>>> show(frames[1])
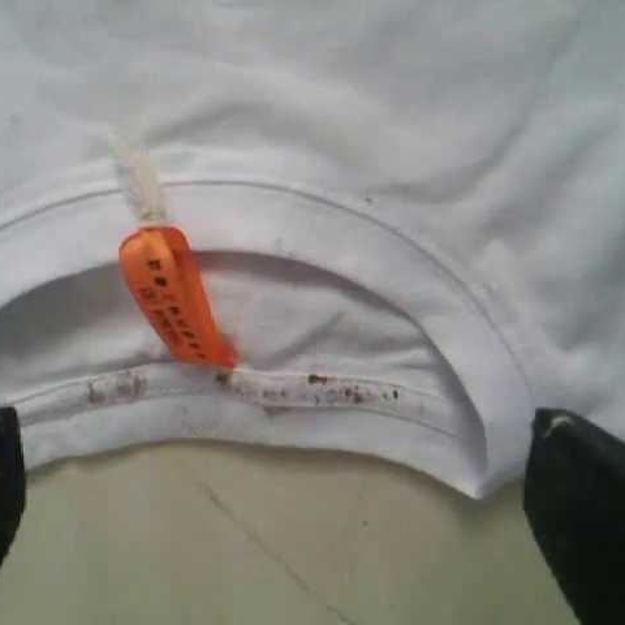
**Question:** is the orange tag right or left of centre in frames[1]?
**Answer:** Left.

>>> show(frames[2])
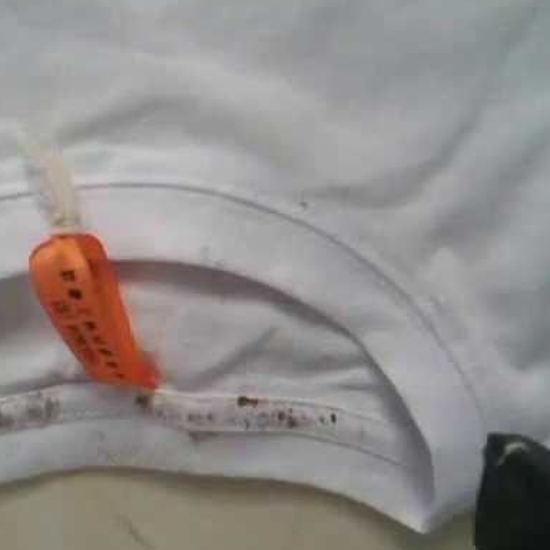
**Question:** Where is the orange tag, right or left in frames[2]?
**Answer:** Left.

